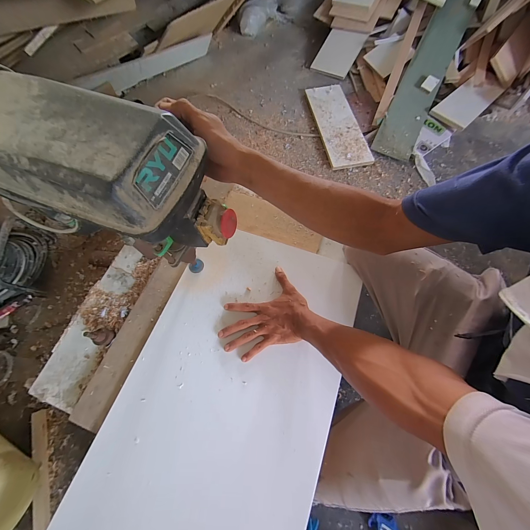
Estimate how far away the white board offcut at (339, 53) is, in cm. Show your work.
Edges: (351, 31), (326, 74)
Real size ≈ 24.6 cm
Size in pixels = √((351 - 326)² + (74 - 31)²) = 50 px
Focal length ≈ 240 px
Depth = focal length · real size / size in pixels = 240 · 24.6 / 50 = 118.1 cm
